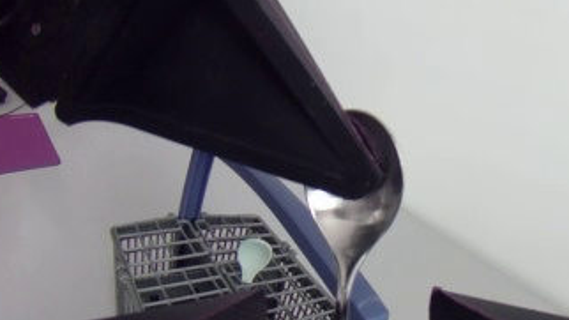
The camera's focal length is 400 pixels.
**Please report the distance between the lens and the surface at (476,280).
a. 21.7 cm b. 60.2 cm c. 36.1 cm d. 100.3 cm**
b. 60.2 cm

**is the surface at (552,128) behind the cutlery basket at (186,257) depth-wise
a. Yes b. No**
a. Yes

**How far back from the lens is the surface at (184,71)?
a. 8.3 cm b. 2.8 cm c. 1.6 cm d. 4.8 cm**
a. 8.3 cm

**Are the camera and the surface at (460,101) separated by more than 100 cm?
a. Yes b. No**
b. No

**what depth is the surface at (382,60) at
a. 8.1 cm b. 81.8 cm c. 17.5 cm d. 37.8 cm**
b. 81.8 cm

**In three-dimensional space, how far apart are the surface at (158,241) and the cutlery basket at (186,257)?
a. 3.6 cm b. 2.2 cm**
a. 3.6 cm

